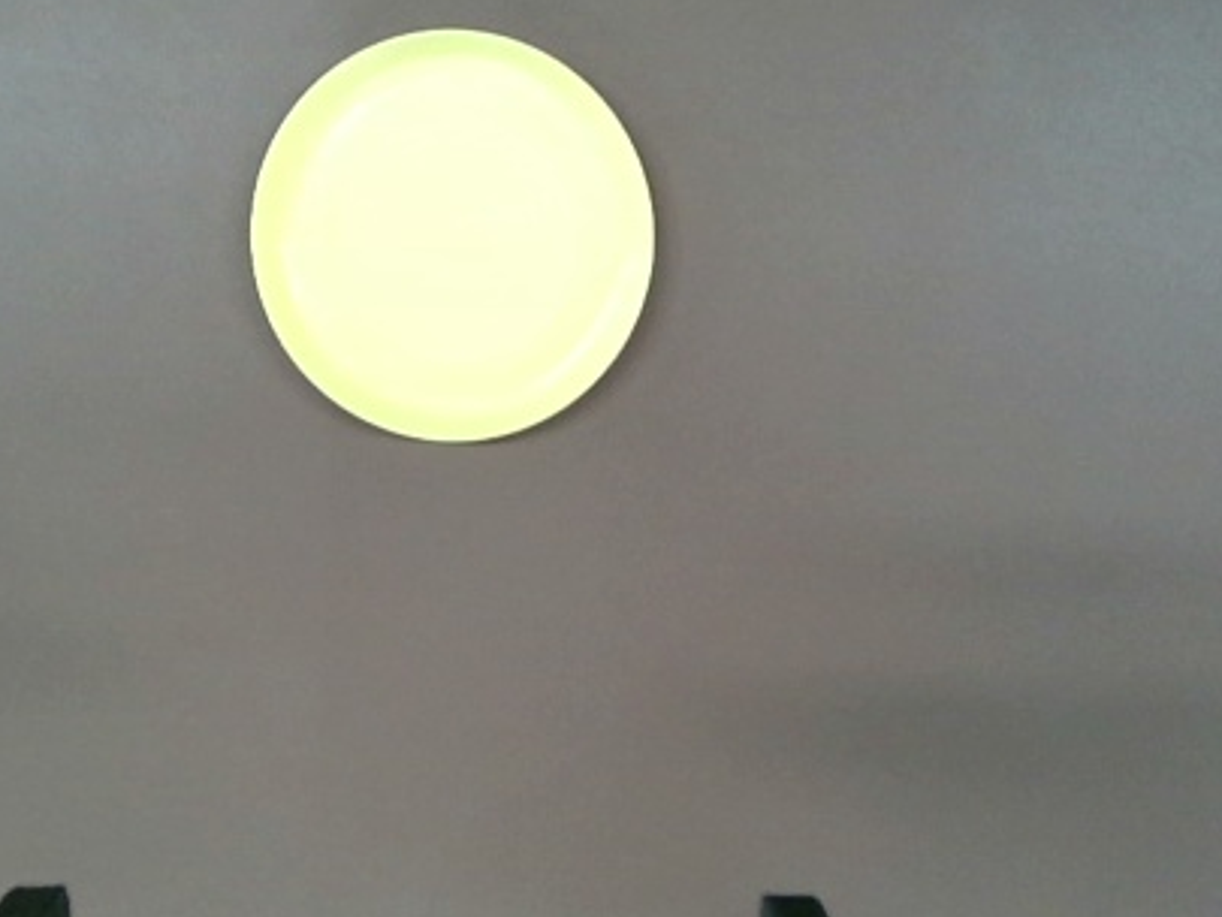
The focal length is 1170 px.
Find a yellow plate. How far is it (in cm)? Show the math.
Pixel: (454, 200)
Edge pixels: (452, 31), (452, 438)
Size in the image = 438 - 31 = 407 px
Physical size ≈ 18.6 cm
Depth = focal length × physical size / size in the image = 1170 × 18.6 / 407 = 53.5 cm
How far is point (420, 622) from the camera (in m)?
0.588
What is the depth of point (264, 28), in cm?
53.7
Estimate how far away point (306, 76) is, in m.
0.540
